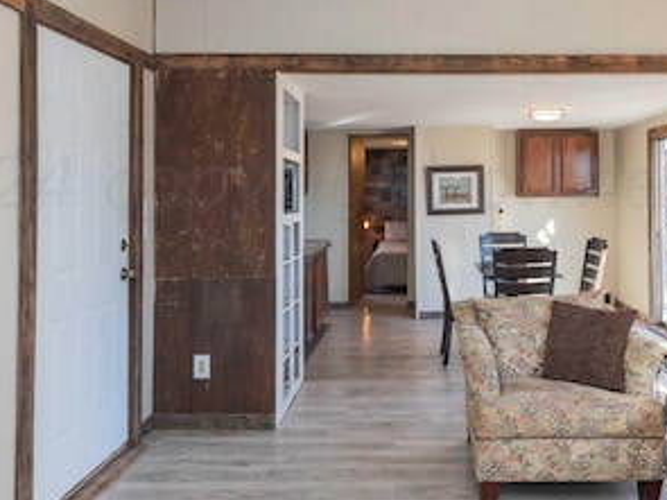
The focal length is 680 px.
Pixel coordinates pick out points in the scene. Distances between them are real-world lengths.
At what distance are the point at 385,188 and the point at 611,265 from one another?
426 cm

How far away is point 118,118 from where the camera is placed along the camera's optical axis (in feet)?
12.1

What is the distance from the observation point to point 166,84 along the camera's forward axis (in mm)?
4090

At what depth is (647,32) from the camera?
3775 mm

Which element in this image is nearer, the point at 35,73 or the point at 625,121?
the point at 35,73

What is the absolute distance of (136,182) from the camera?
12.8 ft

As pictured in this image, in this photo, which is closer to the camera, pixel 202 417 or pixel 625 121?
pixel 202 417

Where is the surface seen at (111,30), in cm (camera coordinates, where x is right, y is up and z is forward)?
(-111, 112, 348)

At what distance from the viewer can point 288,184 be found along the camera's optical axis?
14.9 feet

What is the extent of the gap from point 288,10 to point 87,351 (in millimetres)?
2162

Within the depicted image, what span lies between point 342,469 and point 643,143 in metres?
4.87

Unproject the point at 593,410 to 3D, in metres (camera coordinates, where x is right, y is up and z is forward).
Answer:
(1.13, -0.69, 2.89)

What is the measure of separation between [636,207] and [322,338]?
11.6ft

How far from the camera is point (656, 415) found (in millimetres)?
2884

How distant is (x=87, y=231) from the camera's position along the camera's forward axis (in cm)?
341

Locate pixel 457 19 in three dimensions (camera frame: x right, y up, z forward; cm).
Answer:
(75, 138, 388)

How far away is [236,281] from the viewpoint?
4158 millimetres

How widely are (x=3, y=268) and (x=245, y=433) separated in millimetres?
1855

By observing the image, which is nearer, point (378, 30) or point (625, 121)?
point (378, 30)

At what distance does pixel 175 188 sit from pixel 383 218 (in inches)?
276

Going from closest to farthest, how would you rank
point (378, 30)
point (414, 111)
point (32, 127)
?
point (32, 127) → point (378, 30) → point (414, 111)

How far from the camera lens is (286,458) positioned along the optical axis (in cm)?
369

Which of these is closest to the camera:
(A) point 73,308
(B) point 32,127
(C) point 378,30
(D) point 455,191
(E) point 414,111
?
(B) point 32,127
